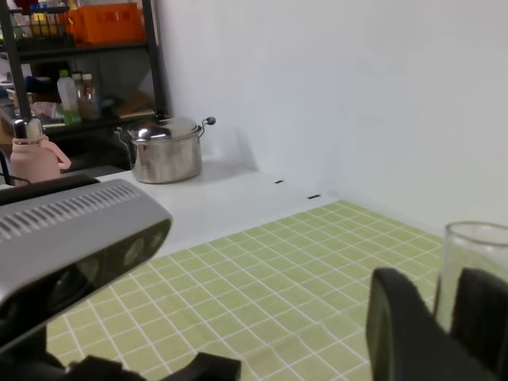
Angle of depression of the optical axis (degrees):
18
